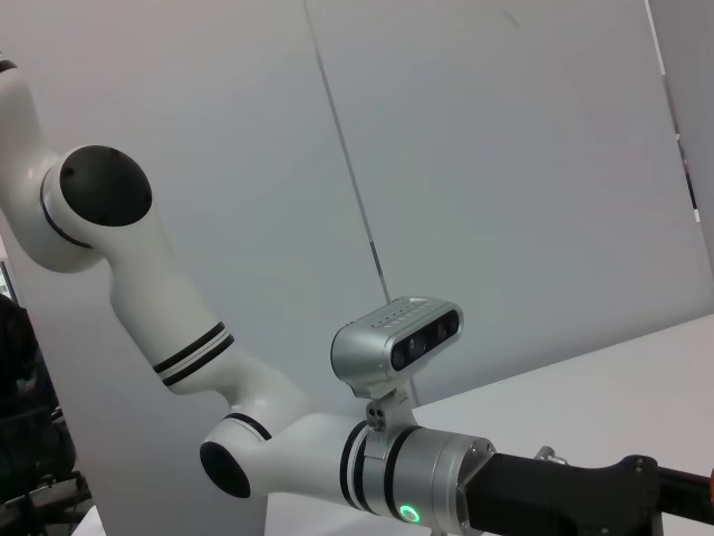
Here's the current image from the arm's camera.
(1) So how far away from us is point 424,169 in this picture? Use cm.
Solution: roughly 85.0 cm
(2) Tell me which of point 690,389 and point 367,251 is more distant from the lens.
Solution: point 367,251
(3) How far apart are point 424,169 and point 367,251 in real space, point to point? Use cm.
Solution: roughly 12.6 cm
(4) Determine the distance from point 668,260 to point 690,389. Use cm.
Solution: roughly 23.5 cm
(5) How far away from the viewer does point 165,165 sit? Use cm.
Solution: roughly 82.5 cm
